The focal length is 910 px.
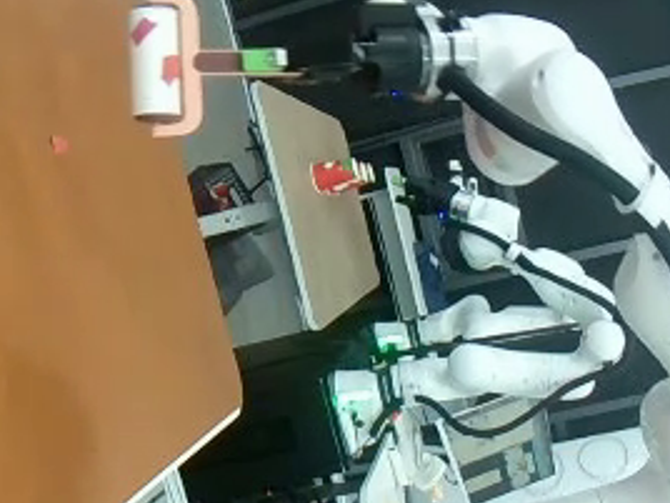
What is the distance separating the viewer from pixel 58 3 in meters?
0.939

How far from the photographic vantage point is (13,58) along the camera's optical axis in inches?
31.39

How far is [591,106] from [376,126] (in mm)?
2828

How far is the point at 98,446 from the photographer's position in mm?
759

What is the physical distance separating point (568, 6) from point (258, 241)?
2.000 meters

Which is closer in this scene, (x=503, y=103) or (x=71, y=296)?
(x=71, y=296)

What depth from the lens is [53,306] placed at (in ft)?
2.479

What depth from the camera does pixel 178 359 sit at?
39.67 inches

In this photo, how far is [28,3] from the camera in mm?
869

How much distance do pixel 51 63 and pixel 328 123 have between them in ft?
6.085

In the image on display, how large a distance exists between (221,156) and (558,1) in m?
2.015

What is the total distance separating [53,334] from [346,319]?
177.8 centimetres

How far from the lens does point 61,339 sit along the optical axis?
0.751m

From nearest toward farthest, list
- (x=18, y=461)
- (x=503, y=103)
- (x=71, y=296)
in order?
(x=18, y=461), (x=71, y=296), (x=503, y=103)

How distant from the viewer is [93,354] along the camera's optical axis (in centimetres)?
80.7

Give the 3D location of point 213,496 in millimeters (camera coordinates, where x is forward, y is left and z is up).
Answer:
(2151, 295, -599)

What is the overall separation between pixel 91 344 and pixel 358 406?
51.86 inches

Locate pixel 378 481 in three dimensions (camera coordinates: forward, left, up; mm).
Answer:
(2080, -107, -537)

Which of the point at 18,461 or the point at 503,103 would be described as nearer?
the point at 18,461

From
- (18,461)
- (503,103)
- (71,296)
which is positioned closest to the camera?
(18,461)

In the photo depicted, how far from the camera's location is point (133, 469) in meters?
0.810

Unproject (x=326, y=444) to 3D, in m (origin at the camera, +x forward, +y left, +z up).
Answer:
(1.973, 0.017, -0.424)
